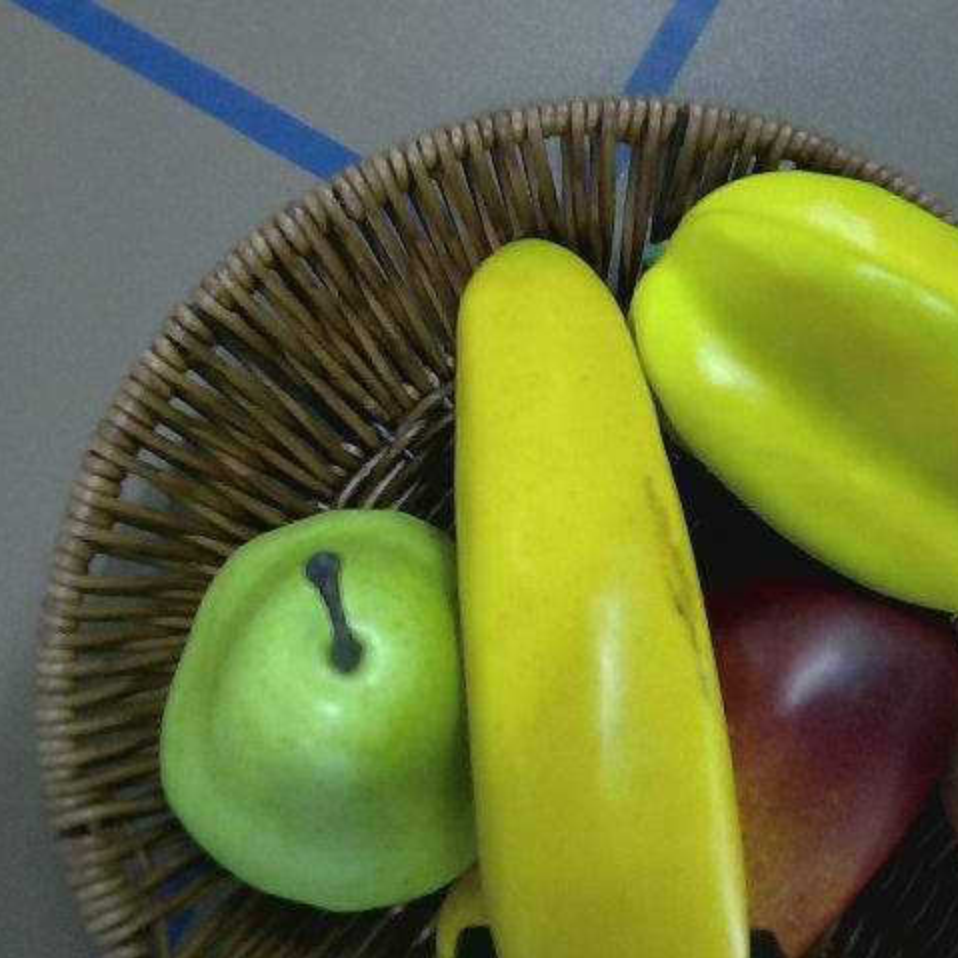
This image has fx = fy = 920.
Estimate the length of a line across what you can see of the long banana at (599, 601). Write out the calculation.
Physical span ≈ 3.6 cm
Opposite edges: (463, 613), (698, 593)
Span in pixels = √((698 − 463)² + (613 − 593)²) = 236 px
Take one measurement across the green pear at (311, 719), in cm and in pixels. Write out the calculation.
Physical span ≈ 6.8 cm
Opposite edges: (297, 523), (325, 906)
Span in pixels = √((325 − 297)² + (906 − 523)²) = 384 px
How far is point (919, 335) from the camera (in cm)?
15.4
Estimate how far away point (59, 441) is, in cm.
22.3
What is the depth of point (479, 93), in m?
0.23
